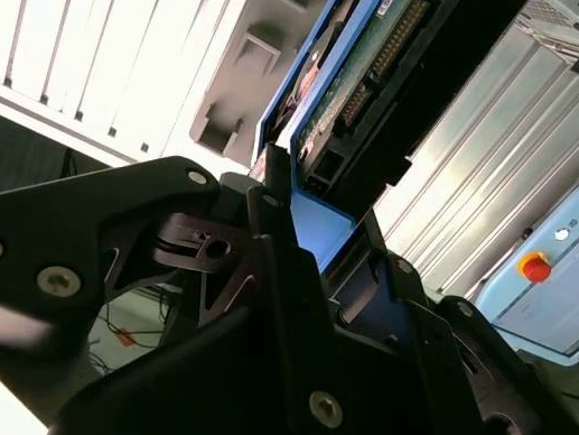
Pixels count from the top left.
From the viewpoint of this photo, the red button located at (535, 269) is 52.8 centimeters away.
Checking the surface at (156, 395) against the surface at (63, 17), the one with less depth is the surface at (156, 395).
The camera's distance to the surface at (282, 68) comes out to 46.3 centimeters.
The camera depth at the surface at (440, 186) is 54.1 centimeters.
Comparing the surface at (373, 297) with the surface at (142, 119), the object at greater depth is the surface at (142, 119).
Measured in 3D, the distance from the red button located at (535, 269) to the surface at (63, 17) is 59.2 centimeters.
